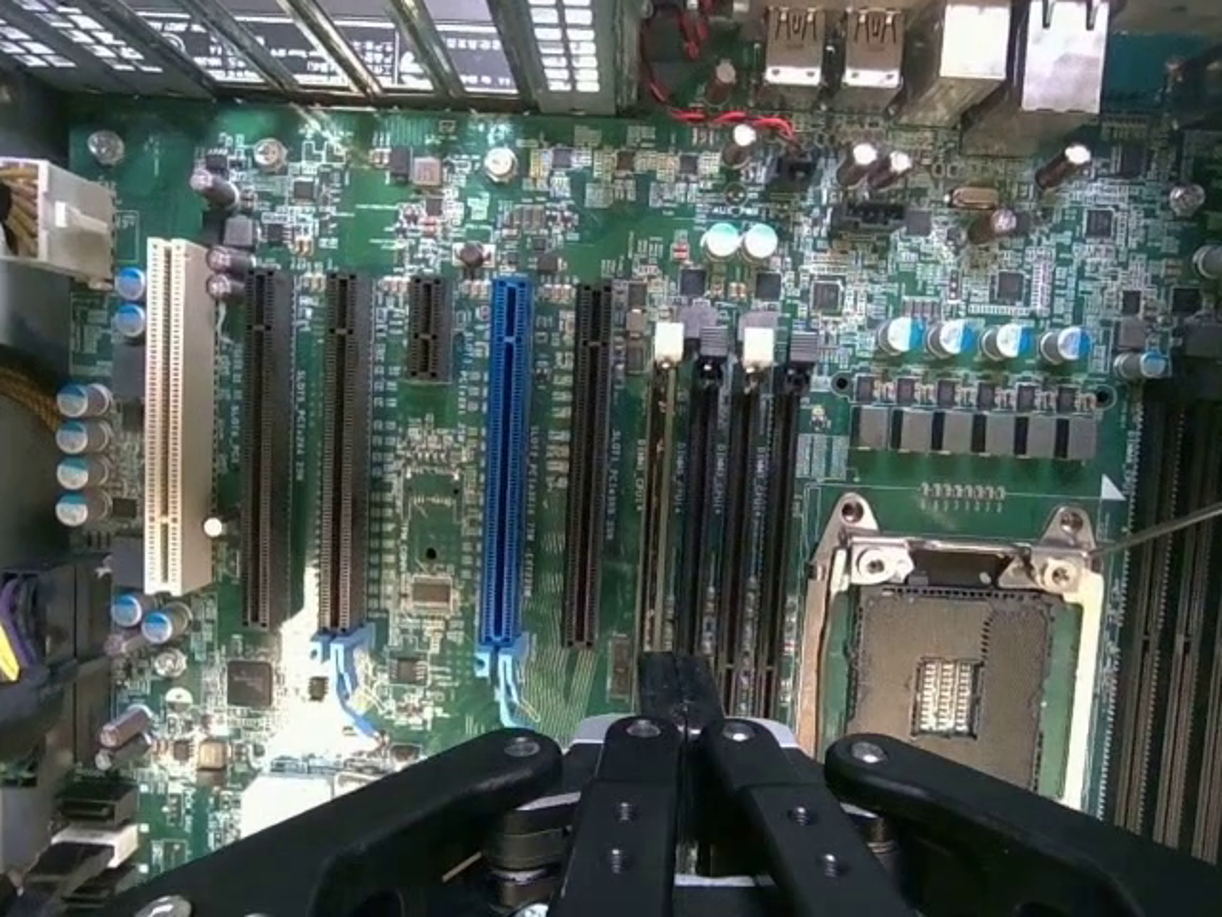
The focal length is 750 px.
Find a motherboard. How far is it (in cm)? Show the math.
Position in the image: (510, 405)
Opposite edges: (108, 486), (1127, 502)
Size in pixels = sqrt((1127 - 108)**2 + (502 - 486)**2) = 1019 px
Real size ~ 26.1 cm
Depth = focal length * real size / size in pixels = 750 * 26.1 / 1019 = 19.2 cm
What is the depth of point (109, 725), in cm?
18.7
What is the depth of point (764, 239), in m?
0.179
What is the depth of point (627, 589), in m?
0.193
